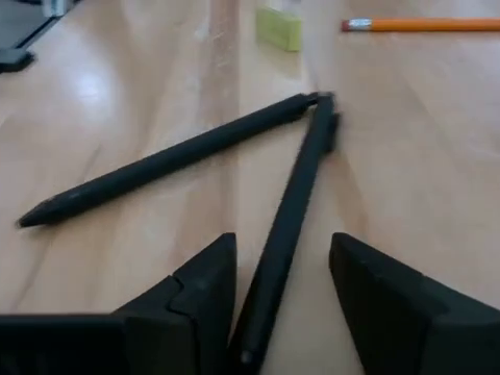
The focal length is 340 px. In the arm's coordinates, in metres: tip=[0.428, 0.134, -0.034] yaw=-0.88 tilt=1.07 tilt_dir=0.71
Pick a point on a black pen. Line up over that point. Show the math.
Black pen: pixel (97, 192)
Where the gripper would land: (285, 246)
Error right in the picture ≈ -0.070 m
Error up in the picture ≈ 0.025 m
Picture right, in the arm's axes = (cos(yaw), sin(yaw)) = (cos(-0.88), sin(-0.88)) = (0.637, -0.771)
Picture up, in the arm's axes = (-sin(yaw), cos(yaw)) = (0.771, 0.637)
Move = error right * picture right + error up * picture up = -0.070 * (0.637, -0.771) + 0.025 * (0.771, 0.637) = (-0.025, 0.070) m
Goal = tip + move = (0.428, 0.134) + (-0.025, 0.070) = (0.403, 0.204) m
Distance to move = sqrt((-0.025)^2 + 0.070^2) = 0.074 m
Lined up already (within 0.02 m)? 0.074 >= 0.02, so no
